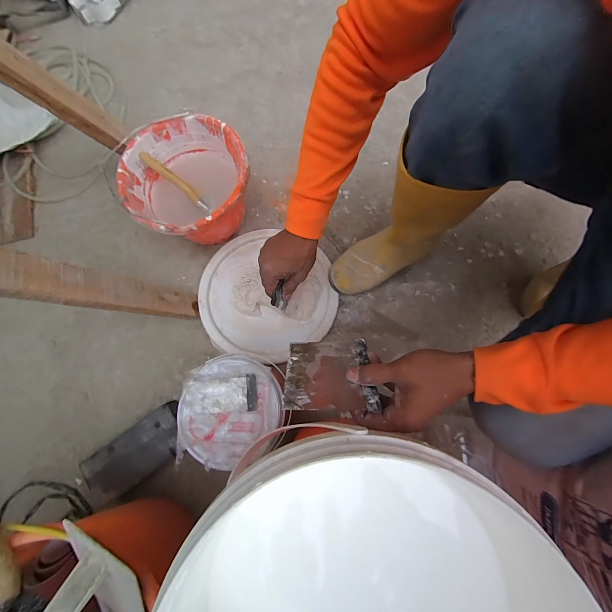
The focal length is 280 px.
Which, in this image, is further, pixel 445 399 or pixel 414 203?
pixel 414 203

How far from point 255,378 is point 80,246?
0.571 meters

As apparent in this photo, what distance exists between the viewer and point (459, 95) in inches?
8.10

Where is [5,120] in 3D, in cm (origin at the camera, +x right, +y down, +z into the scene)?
(-74.4, -45.9, 69.4)

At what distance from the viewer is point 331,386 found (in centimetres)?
31.8

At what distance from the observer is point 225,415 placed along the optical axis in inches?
16.29

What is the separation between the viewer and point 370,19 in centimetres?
28.7

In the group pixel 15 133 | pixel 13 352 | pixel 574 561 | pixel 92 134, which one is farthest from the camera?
pixel 15 133

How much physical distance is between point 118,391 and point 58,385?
0.409 feet

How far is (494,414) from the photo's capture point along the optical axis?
33.1 cm

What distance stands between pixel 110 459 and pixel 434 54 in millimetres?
756

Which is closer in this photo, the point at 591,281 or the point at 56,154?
the point at 591,281

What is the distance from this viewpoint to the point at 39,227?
2.203ft

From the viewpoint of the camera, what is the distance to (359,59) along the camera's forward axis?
0.319 m

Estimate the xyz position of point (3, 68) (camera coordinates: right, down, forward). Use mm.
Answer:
(-456, -357, 421)

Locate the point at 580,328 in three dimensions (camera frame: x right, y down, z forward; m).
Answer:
(0.274, 0.022, 0.279)

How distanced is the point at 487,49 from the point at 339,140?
8.39 inches

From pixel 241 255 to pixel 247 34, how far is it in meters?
0.682

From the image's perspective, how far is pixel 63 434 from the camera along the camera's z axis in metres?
0.562

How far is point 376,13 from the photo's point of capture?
279mm

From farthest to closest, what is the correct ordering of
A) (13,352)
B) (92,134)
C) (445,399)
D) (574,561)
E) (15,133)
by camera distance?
(15,133) → (13,352) → (92,134) → (574,561) → (445,399)

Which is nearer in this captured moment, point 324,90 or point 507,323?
point 324,90

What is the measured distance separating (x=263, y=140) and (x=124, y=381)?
0.657 metres
